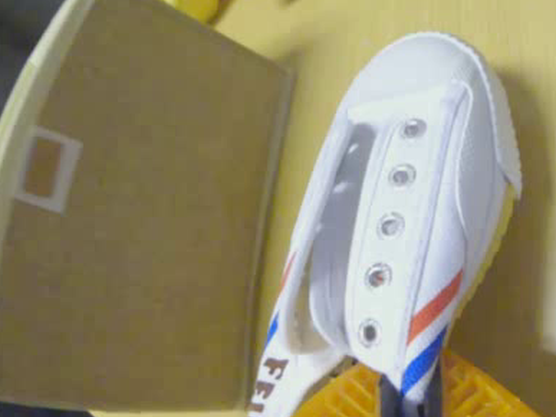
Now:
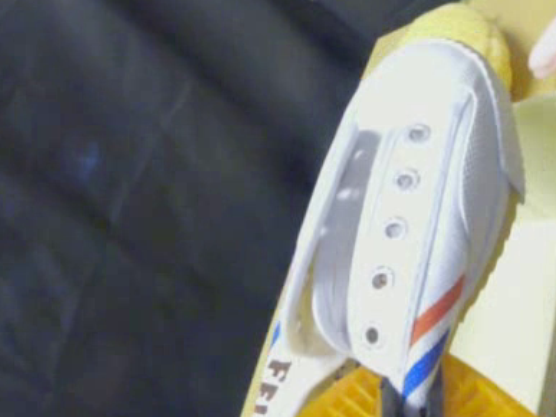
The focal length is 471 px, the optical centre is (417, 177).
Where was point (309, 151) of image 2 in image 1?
hidden
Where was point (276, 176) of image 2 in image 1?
hidden
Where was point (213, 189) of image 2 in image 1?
hidden
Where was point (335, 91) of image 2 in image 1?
hidden
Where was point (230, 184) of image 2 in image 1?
hidden
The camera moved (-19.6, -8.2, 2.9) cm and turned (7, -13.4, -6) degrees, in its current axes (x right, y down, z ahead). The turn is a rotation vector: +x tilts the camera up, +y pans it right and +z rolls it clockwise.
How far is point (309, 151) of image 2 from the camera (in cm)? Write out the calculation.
Match in image 1: hidden, so can't triangulate
Estimated depth ≈ 90.3 cm
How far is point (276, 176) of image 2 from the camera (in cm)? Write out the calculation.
Match in image 1: hidden, so can't triangulate
Estimated depth ≈ 84.8 cm
